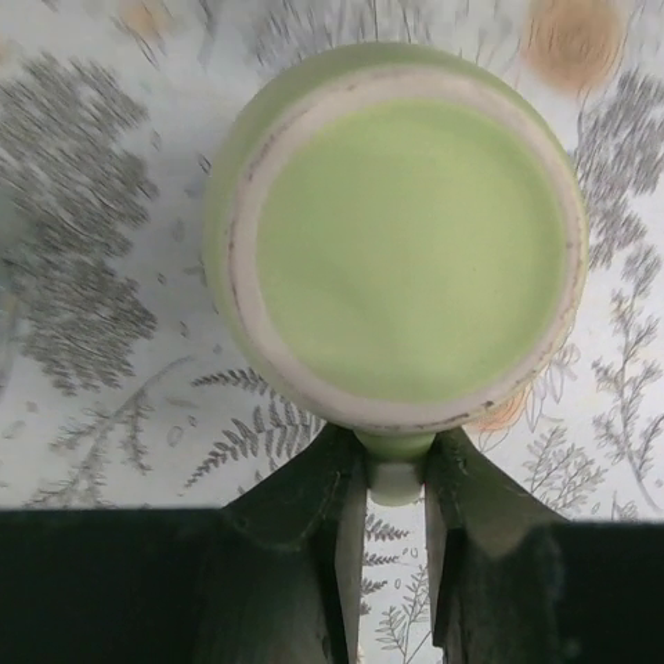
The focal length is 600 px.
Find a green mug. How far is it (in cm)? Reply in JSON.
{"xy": [399, 224], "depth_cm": 8.9}
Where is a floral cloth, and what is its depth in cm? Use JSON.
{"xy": [69, 100], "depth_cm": 20.9}
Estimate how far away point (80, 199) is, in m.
0.216
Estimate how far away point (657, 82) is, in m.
0.246
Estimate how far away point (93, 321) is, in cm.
22.5
